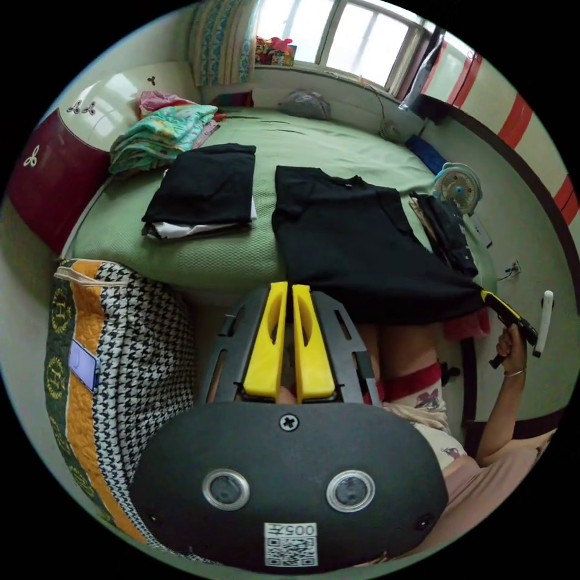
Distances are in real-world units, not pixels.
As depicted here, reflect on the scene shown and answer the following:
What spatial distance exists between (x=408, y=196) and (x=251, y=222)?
29.71 inches

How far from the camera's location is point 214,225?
39.9 cm

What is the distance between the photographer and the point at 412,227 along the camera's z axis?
21.56 inches

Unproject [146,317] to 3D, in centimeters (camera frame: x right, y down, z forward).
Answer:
(-44.7, 6.9, 39.6)

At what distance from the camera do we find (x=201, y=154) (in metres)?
0.43

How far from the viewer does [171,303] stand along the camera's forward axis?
1.686 feet

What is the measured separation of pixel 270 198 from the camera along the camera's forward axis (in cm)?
47.3

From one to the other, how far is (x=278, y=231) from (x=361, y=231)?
0.26 metres

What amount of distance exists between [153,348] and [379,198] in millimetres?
959

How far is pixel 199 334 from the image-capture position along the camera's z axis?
771mm

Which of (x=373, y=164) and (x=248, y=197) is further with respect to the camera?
(x=373, y=164)

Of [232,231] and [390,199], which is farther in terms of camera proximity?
[390,199]

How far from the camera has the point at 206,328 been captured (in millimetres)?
785

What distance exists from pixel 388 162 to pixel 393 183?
351 mm

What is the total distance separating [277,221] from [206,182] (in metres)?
0.25

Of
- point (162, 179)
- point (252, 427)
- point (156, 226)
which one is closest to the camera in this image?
point (252, 427)

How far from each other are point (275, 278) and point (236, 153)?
0.50 metres

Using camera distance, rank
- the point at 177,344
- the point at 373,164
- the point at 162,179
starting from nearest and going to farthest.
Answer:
the point at 162,179 → the point at 177,344 → the point at 373,164

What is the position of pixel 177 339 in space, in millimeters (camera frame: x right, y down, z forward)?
(-446, 169, 546)

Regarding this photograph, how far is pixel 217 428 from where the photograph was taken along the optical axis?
0.04 m

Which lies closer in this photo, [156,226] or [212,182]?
[156,226]

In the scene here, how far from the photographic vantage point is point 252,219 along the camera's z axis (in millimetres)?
420

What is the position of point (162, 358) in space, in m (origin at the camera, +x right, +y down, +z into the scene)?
(-0.451, 0.219, 0.455)
